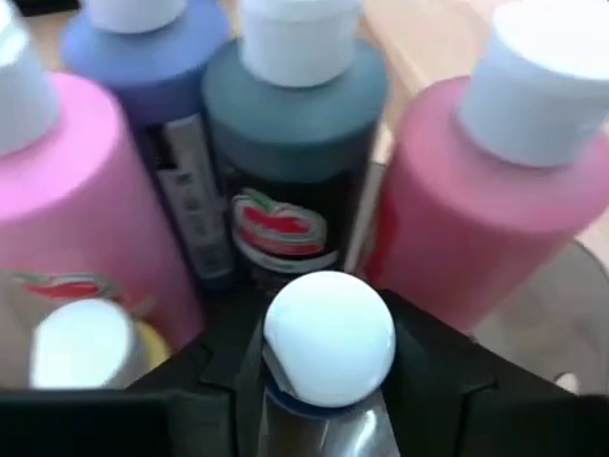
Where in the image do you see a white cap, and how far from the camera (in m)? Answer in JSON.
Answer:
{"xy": [330, 338], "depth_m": 0.083}

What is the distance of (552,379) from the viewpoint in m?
0.208

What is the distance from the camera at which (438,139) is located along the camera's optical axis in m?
0.110

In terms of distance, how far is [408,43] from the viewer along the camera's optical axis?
351 millimetres

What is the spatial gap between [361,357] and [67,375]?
0.075m

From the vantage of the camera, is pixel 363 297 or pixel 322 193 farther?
pixel 322 193

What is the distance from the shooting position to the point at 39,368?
10.5 cm

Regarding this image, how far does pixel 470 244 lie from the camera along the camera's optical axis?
0.354 ft

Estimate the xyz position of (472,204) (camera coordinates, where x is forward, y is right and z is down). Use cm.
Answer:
(10.2, 3.9, -0.6)

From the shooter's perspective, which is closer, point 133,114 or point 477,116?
point 477,116

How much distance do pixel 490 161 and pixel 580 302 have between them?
17.1cm

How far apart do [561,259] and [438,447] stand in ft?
0.705

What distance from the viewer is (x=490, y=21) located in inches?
14.62

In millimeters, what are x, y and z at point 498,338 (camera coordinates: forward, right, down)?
(219, 98, 56)

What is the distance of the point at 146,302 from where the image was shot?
14.2 centimetres

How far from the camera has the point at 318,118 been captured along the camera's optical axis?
0.102m

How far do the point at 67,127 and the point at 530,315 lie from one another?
0.227 m

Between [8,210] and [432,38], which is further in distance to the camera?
[432,38]
